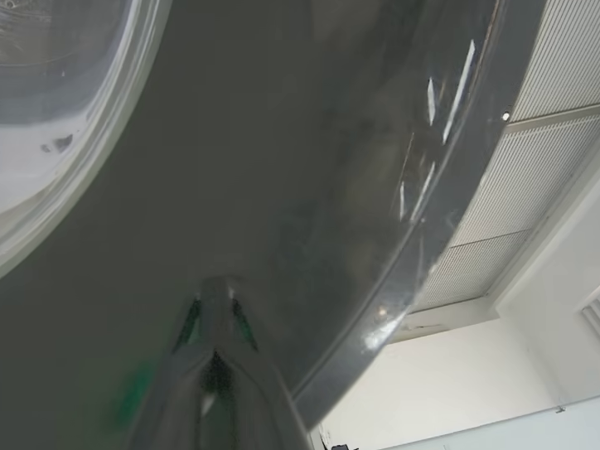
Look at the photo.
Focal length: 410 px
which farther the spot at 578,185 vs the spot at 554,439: the spot at 578,185
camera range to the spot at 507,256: 2.94 meters
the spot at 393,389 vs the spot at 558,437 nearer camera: the spot at 558,437
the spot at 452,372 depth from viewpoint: 2.97 meters
